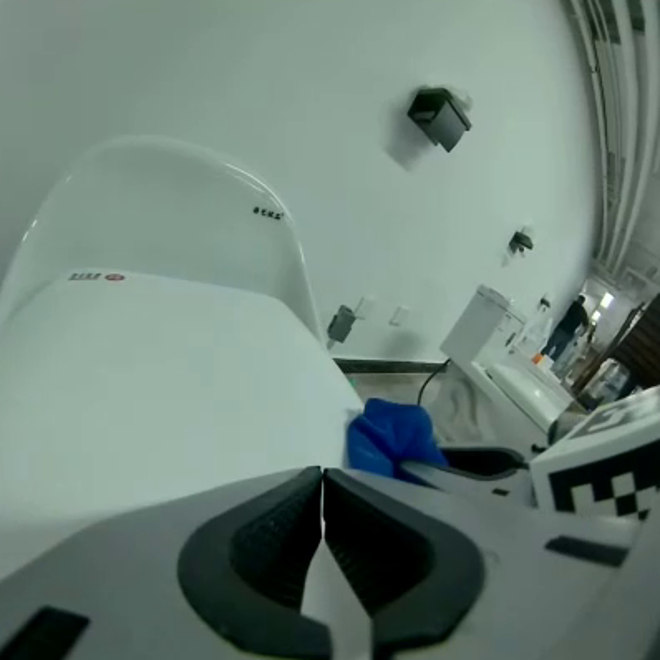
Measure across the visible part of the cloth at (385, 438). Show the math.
Real size ≈ 8.0 cm
Opposite edges: (346, 431), (439, 448)
Apparent size = sqrt((439 - 346)^2 + (448 - 431)^2) = 95 px
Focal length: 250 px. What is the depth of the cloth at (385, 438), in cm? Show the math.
Distance from the camera = focal length * real size / apparent size = 250 * 8.0 / 95 = 21.1 cm
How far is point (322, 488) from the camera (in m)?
0.100
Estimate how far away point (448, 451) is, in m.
0.188
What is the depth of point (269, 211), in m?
0.366
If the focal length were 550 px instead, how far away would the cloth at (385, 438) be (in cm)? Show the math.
Distance from the camera = focal length * real size / apparent size = 550 * 8.0 / 95 = 46.3 cm
